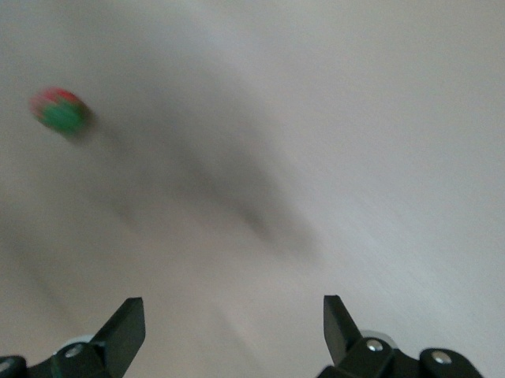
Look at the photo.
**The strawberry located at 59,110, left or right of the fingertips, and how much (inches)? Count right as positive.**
-5.2

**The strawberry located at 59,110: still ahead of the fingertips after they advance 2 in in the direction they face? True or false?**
true

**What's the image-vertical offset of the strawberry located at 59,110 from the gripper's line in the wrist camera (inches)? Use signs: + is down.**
-4.4

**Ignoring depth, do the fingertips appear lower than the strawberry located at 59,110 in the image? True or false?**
true

